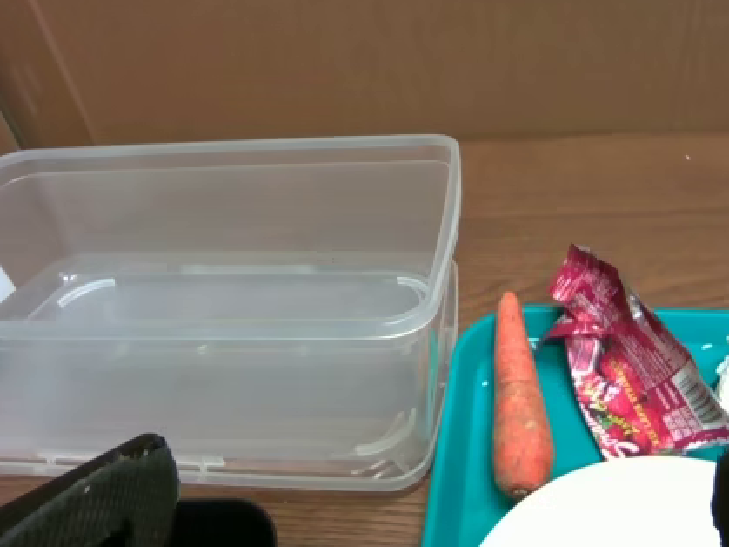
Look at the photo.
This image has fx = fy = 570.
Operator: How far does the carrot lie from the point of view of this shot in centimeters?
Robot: 26.3 centimeters
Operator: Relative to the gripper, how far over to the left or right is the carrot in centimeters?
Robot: right 3.4 centimeters
